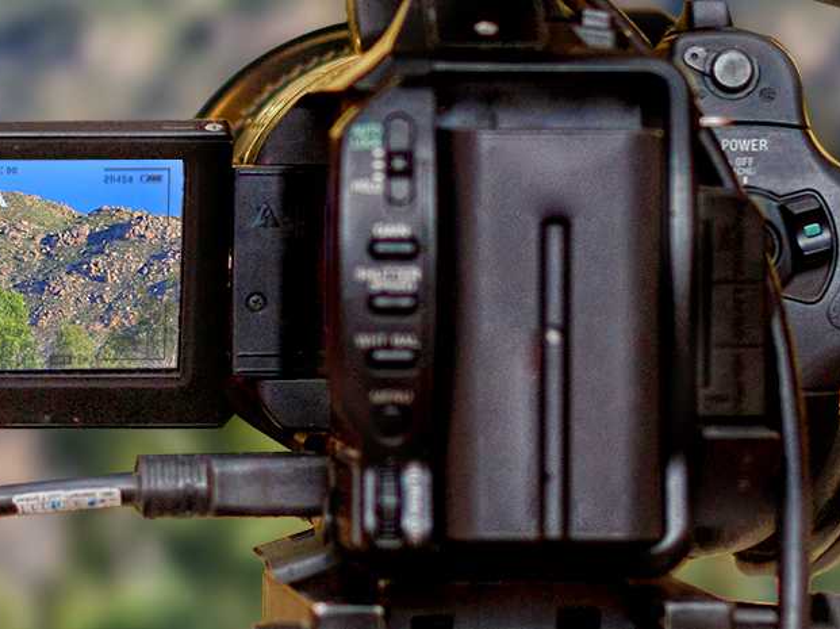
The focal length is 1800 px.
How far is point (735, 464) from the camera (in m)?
0.29
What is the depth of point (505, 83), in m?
0.28
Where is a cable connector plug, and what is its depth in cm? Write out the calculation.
Position in the image: (231, 484)
Endpoints: (137, 484), (328, 484)
Span in the image = 328 - 137 = 191 px
Physical span ≈ 3.2 cm
Depth = focal length · physical span / span in the image = 1800 · 3.2 / 191 = 30.2 cm
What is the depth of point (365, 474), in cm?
28.1
